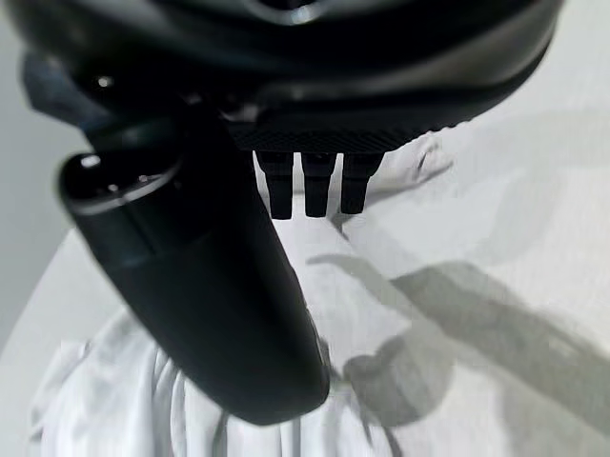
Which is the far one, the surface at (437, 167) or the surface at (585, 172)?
the surface at (437, 167)
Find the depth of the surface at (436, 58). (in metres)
0.049 m
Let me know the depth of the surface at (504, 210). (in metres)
0.235 m
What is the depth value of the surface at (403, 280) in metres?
0.230 m
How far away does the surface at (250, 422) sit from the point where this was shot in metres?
0.081 m
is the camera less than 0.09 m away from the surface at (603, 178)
no
